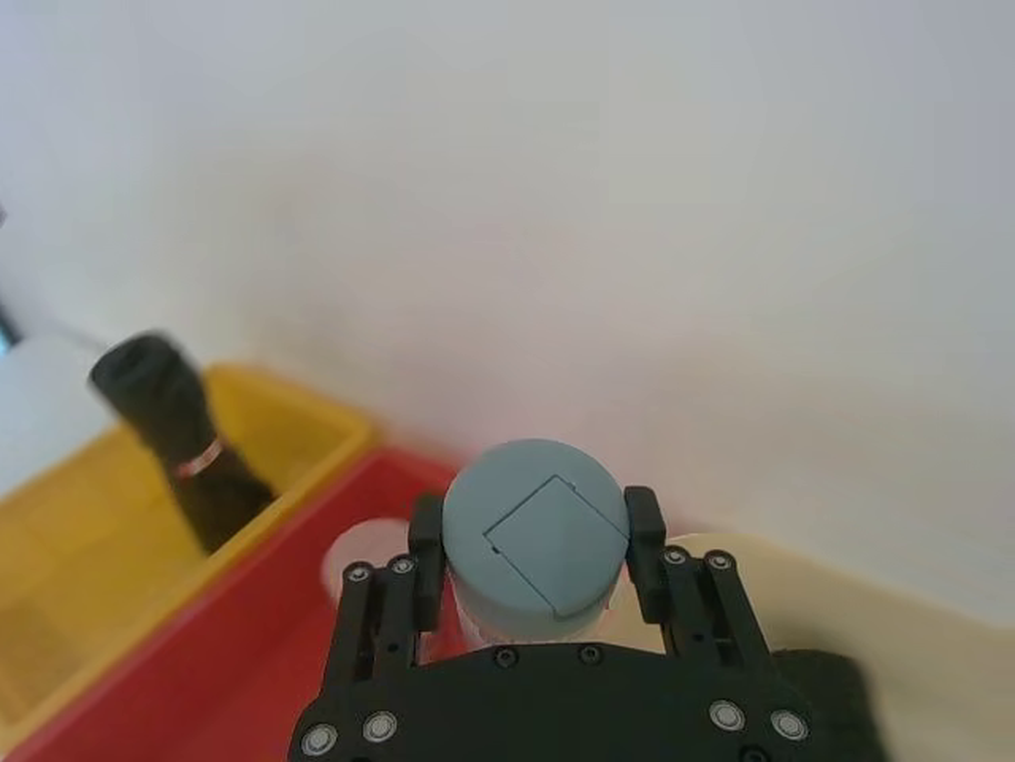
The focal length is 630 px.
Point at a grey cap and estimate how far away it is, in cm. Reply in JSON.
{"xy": [535, 542], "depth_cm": 15.8}
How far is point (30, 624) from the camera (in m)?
0.394
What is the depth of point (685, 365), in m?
0.273
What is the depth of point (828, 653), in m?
0.296
